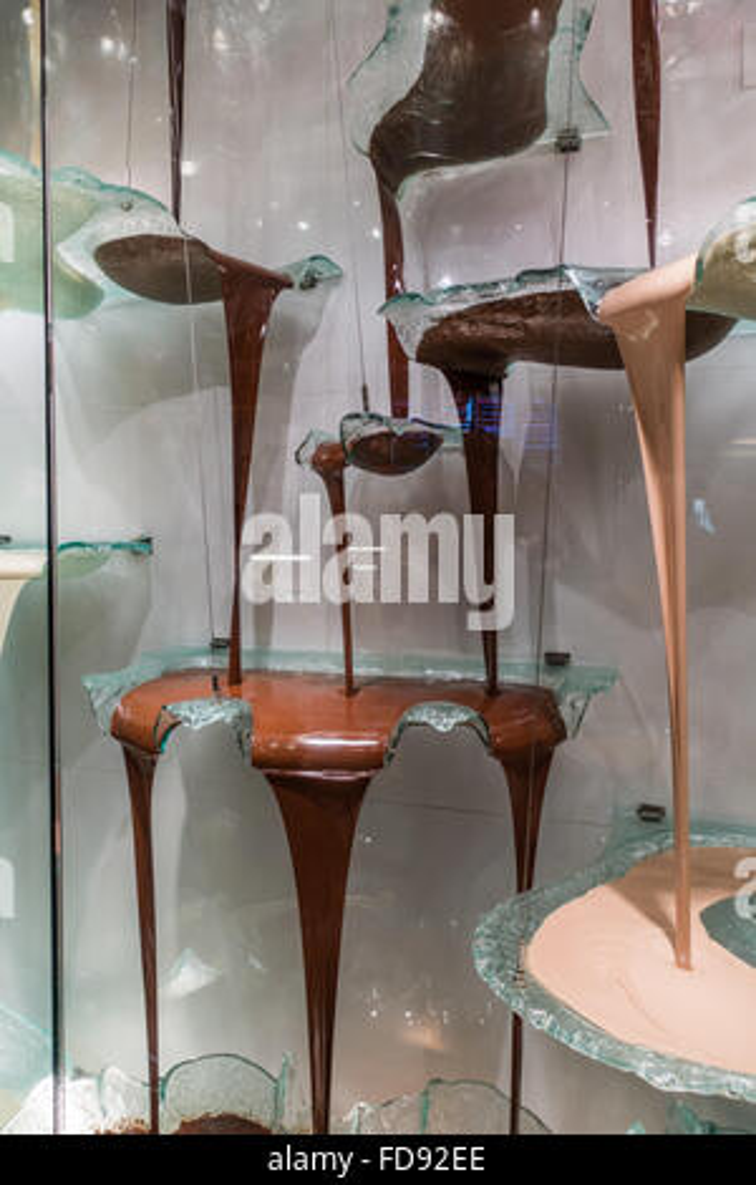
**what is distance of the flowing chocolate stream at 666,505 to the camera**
About 1.170 metres

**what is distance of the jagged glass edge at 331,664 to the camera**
About 1.585 metres

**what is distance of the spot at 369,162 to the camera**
About 1.593 metres

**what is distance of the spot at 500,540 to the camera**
About 1.517 metres

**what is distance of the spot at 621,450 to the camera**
About 1.530 metres

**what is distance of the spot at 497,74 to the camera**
About 1.412 metres

